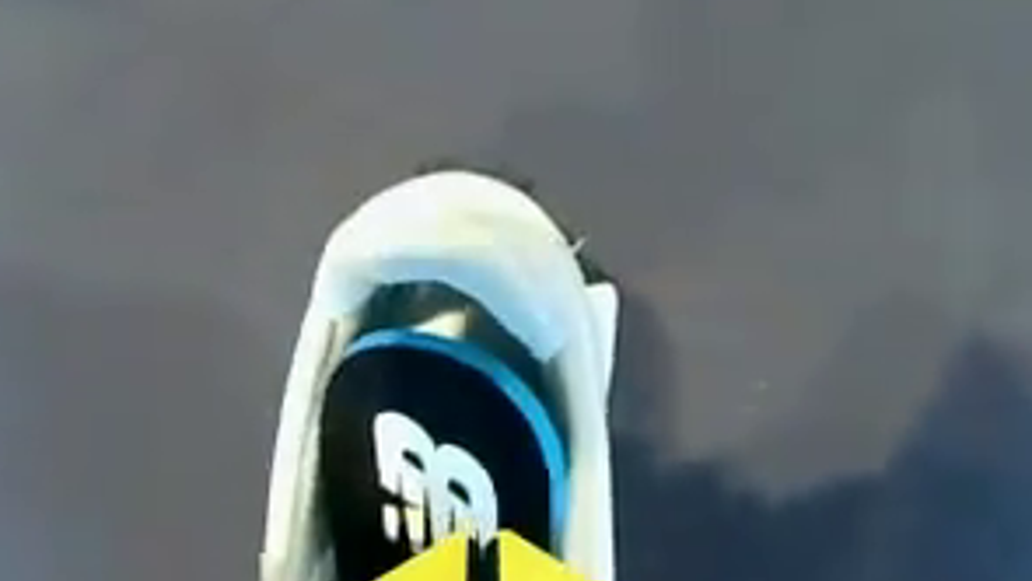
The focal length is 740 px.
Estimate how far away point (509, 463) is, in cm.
13.7
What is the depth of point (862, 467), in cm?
23.4
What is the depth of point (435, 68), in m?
0.250
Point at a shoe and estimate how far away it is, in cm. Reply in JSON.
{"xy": [456, 341], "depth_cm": 13.1}
